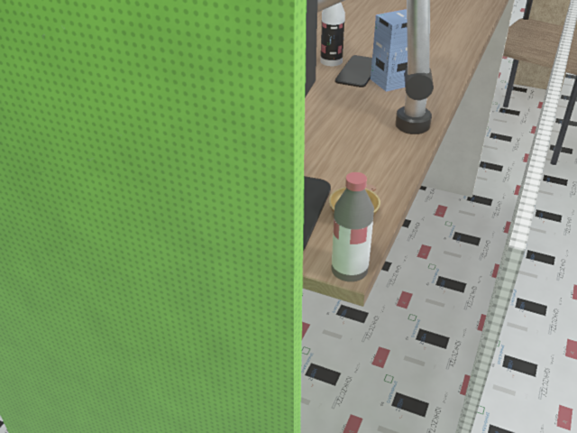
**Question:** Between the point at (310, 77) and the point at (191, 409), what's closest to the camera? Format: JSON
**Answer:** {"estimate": "point at (191, 409)"}

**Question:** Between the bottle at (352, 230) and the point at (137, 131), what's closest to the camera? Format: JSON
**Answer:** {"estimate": "point at (137, 131)"}

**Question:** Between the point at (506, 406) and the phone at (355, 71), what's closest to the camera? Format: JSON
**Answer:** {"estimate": "phone at (355, 71)"}

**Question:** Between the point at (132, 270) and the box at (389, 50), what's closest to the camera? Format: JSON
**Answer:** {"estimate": "point at (132, 270)"}

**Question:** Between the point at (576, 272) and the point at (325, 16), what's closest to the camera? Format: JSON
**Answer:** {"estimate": "point at (325, 16)"}

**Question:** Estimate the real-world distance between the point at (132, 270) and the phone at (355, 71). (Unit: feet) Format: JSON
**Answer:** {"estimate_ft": 3.4}

